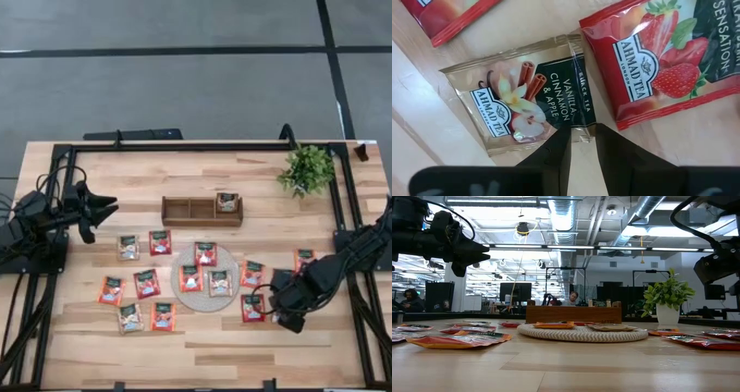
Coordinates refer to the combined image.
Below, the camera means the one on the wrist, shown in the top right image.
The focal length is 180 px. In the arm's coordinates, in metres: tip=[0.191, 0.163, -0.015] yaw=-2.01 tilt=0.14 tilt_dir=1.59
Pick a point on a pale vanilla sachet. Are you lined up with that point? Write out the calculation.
Pale vanilla sachet: pixel (528, 103)
Where the gripper would land: (583, 128)
Gap right in the picture ≈ -0.032 m
Gap up in the picture ≈ 0.017 m
Picture right, in the arm's axes = (cos(yaw), sin(yaw)) = (cos(-2.01), sin(-2.01)) = (-0.425, -0.905)
Picture up, in the arm's axes = (-sin(yaw), cos(yaw)) = (0.905, -0.425)
Move = gap right × picture right + gap up × picture up = -0.032 × (-0.425, -0.905) + 0.017 × (0.905, -0.425) = (0.029, 0.022) m
New position = tip + move = (0.191, 0.163) + (0.029, 0.022) = (0.220, 0.185) m
Distance to move = √(0.029² + 0.022²) = 0.036 m
Lined up (within 0.02 m)? 0.036 ≥ 0.02, so no
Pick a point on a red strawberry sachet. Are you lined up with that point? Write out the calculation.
Red strawberry sachet: pixel (664, 60)
Where the gripper would land: (583, 128)
Gap right in the picture ≈ 0.037 m
Gap up in the picture ≈ 0.043 m
Picture right, in the arm's axes = (cos(yaw), sin(yaw)) = (cos(-2.01), sin(-2.01)) = (-0.425, -0.905)
Picture up, in the arm's axes = (-sin(yaw), cos(yaw)) = (0.905, -0.425)
Move = gap right × picture right + gap up × picture up = 0.037 × (-0.425, -0.905) + 0.043 × (0.905, -0.425) = (0.023, -0.052) m
New position = tip + move = (0.191, 0.163) + (0.023, -0.052) = (0.214, 0.111) m
Distance to move = √(0.023² + (-0.052)²) = 0.057 m
Lined up (within 0.02 m)? 0.057 ≥ 0.02, so no
